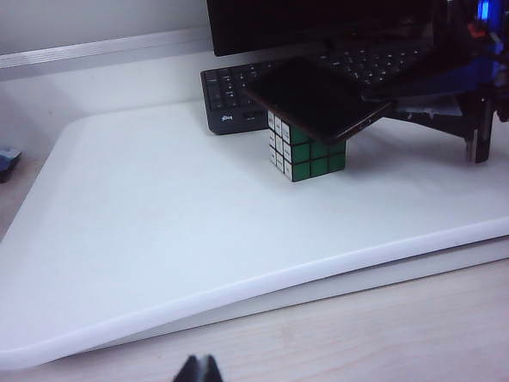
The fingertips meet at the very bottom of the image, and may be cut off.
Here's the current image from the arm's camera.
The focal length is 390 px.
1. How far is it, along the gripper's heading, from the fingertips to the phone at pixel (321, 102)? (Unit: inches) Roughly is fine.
About 11 inches.
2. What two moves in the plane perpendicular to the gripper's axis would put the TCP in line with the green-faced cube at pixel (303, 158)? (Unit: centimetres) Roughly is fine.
Right 7 centimetres, down 6 centimetres.
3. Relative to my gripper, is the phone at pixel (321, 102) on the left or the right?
Right.
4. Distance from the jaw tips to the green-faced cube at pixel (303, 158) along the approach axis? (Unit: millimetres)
About 277 millimetres.
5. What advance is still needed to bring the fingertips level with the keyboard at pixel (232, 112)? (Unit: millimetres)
About 433 millimetres.
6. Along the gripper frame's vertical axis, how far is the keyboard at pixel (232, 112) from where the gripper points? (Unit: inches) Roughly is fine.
Down 2 inches.
